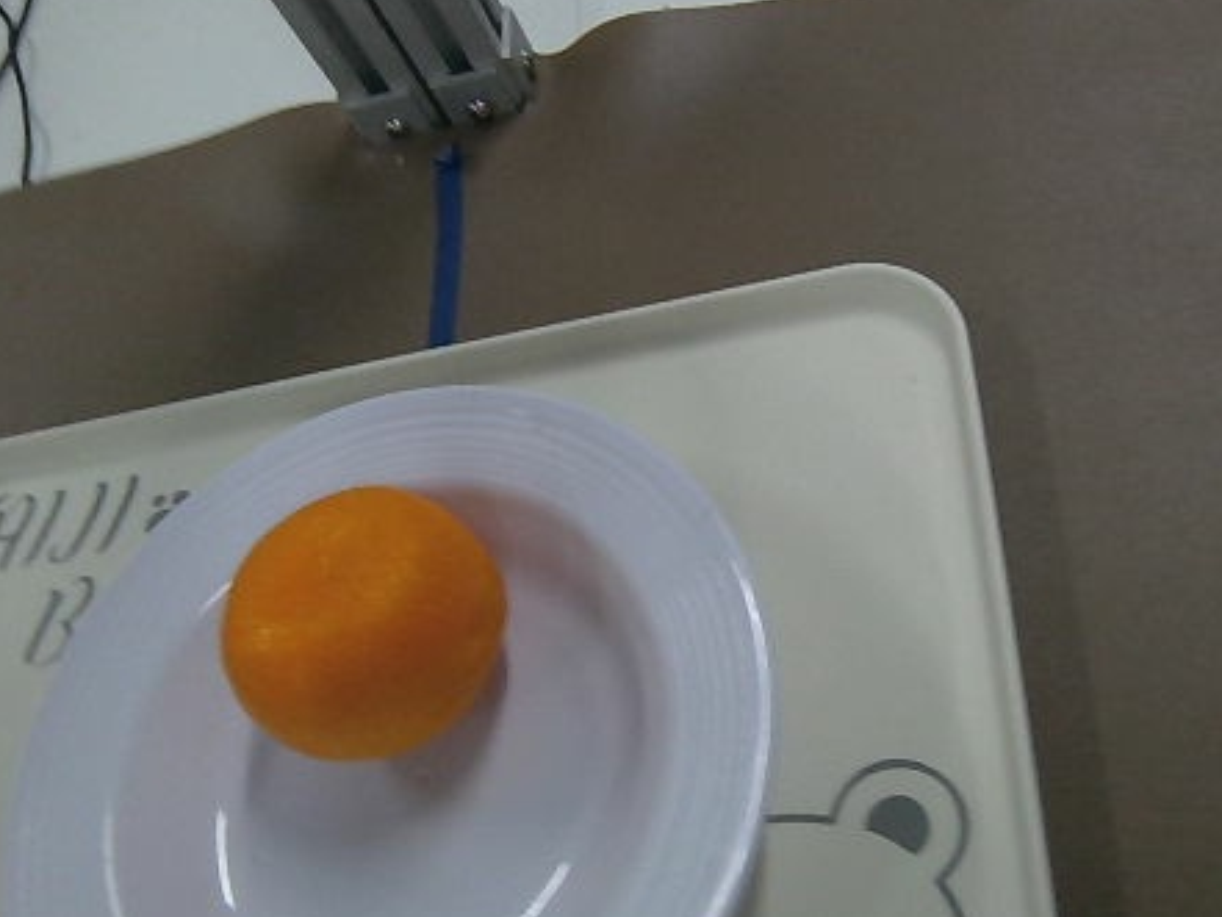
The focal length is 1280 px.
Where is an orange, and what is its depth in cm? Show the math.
Pixel: (367, 608)
Edge pixels: (223, 623), (502, 623)
Size in the image = 502 - 223 = 279 px
Real size ≈ 7.2 cm
Depth = focal length * real size / size in the image = 1280 * 7.2 / 279 = 33.0 cm
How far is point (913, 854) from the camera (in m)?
0.328
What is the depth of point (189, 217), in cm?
48.9
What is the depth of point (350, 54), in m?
0.446
